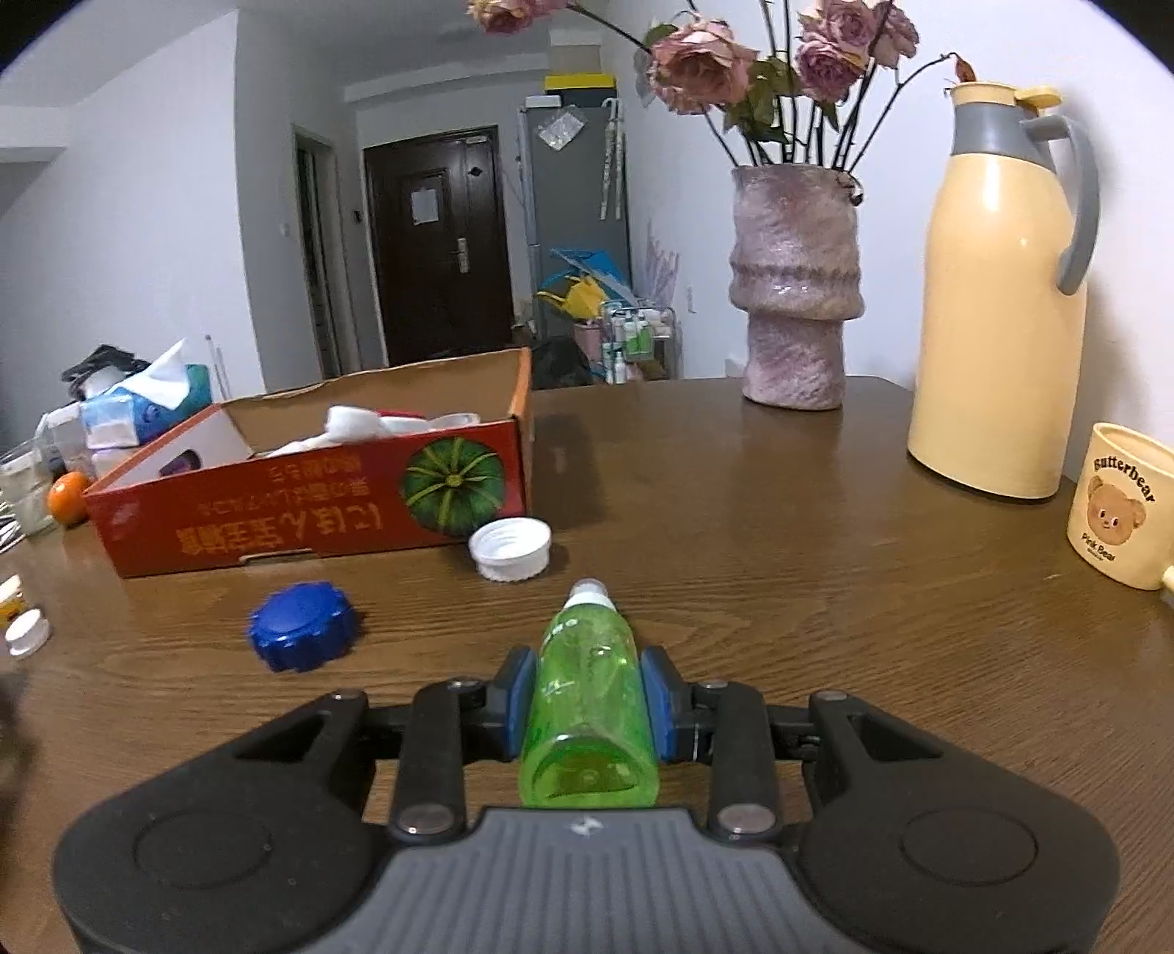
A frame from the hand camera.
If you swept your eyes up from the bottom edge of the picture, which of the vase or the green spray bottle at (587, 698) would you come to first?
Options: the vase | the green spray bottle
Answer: the green spray bottle
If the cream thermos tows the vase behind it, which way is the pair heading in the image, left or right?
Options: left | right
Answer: right
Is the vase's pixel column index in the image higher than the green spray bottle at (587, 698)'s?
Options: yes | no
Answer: yes
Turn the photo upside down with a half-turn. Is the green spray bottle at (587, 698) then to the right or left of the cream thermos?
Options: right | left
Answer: right
